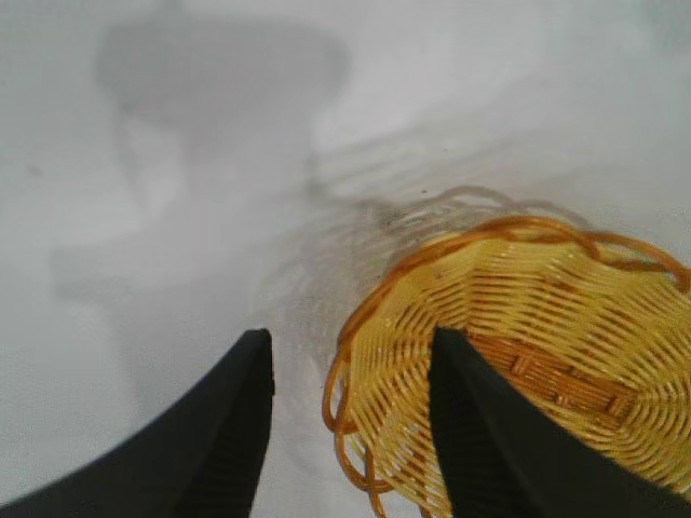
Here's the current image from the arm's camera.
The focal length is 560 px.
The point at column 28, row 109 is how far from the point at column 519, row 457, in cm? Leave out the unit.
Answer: 20.6
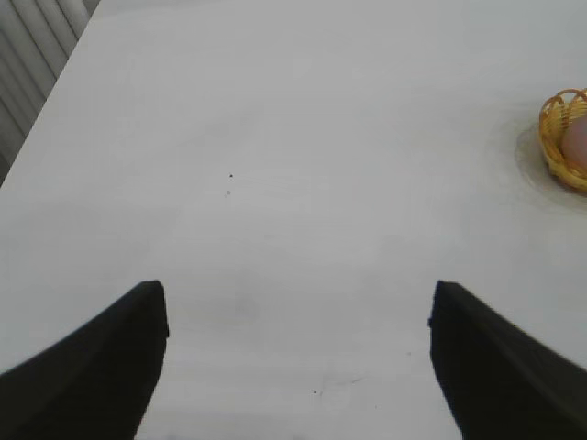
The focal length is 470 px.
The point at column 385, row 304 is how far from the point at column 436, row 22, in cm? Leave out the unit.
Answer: 38.0
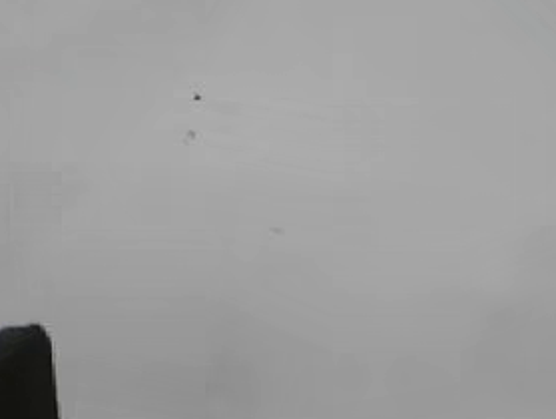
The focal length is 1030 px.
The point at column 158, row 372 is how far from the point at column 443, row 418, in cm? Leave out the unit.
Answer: 9.7
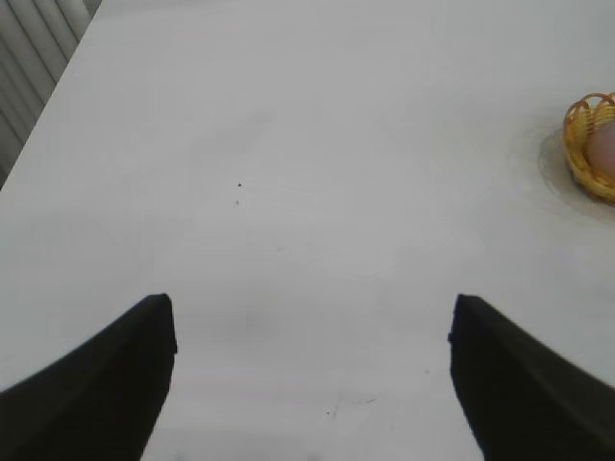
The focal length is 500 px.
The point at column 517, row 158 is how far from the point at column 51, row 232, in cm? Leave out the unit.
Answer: 39.5
